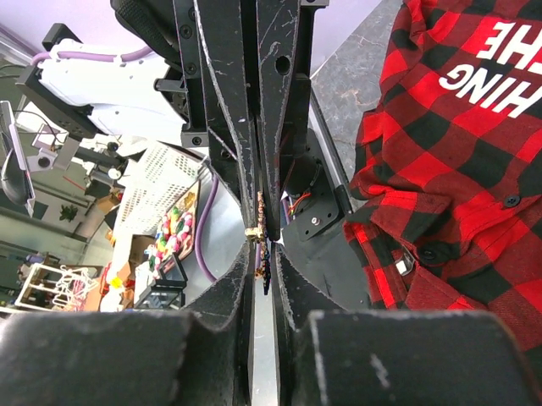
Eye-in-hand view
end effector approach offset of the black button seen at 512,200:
89 millimetres.
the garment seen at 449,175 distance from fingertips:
235 millimetres.
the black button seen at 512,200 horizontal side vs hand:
Right.
